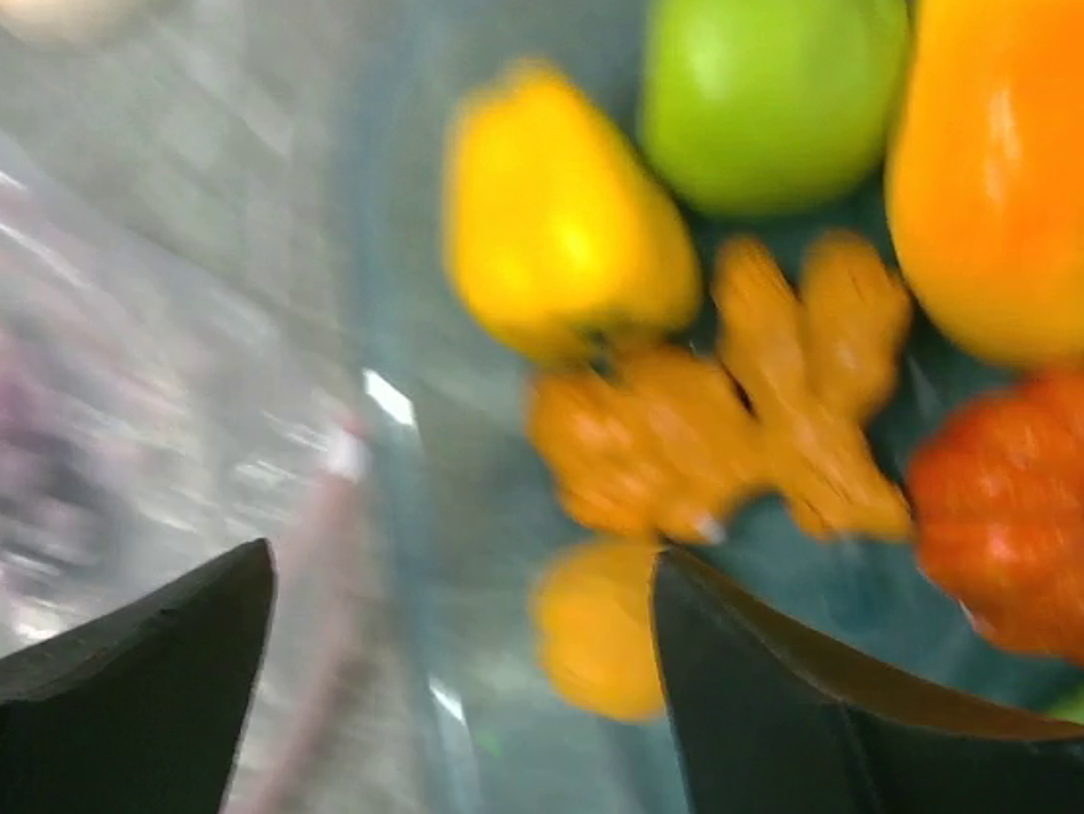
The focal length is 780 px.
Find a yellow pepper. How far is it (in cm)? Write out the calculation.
Position in the image: (568, 247)
Opposite edges: (460, 294), (641, 165)
Span in the image = √((641 − 460)² + (294 − 165)²) = 222 px
Physical span ≈ 7.0 cm
Depth = focal length × physical span / span in the image = 780 × 7.0 / 222 = 24.6 cm
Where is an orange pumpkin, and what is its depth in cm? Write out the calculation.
Position in the image: (1006, 481)
Opposite edges: (1004, 391), (1004, 647)
Span in the image = 647 − 391 = 256 px
Physical span ≈ 6.9 cm
Depth = focal length × physical span / span in the image = 780 × 6.9 / 256 = 21.0 cm
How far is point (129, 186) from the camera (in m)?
0.408
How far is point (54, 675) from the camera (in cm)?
8.5
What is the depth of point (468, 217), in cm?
26.0
